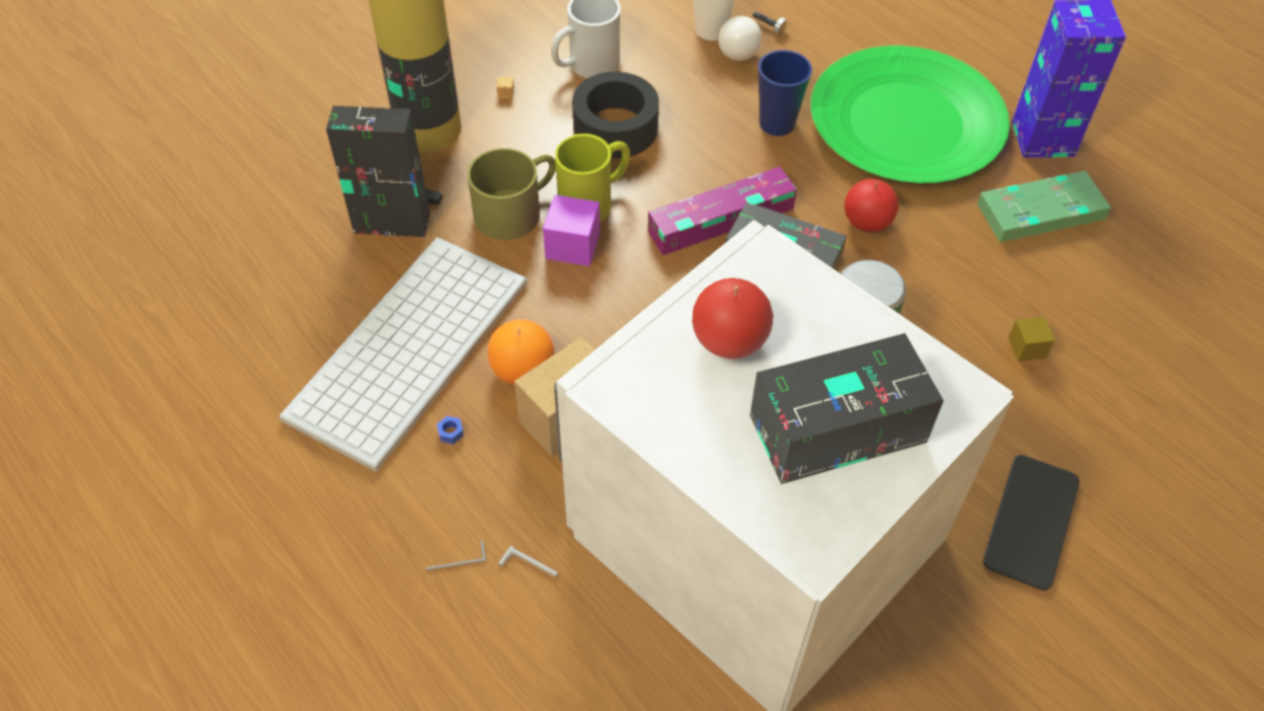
### What's the distance from my viewpoint to the box at (718, 209)? Reply in plain English.
About 1.48 m.

### The box at (718, 209) is how far from the bolt at (771, 22)? Reply in plain English.
Just about 0.39 m.

### In three-dimensional space, how far apart are the point at (592, 125) and the point at (965, 351)? Reply in plain English.
Best guess: 0.54 m.

